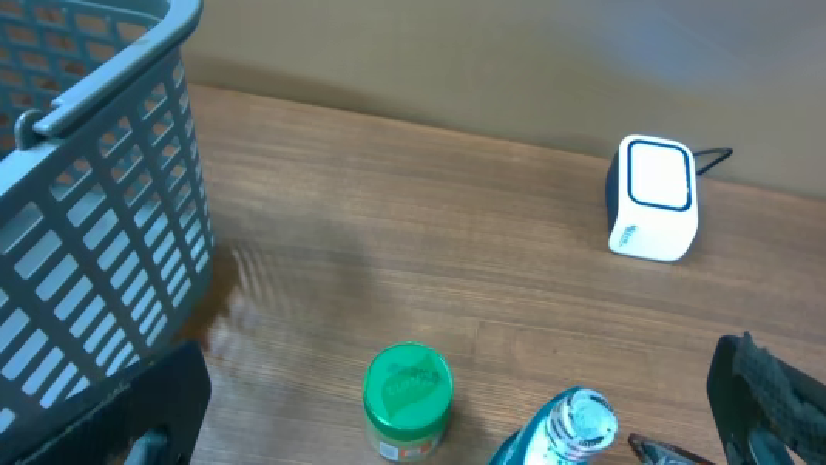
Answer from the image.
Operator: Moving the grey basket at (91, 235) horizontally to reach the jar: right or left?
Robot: Right.
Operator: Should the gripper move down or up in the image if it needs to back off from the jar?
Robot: Up.
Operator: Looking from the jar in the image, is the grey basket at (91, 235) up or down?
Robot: Up.
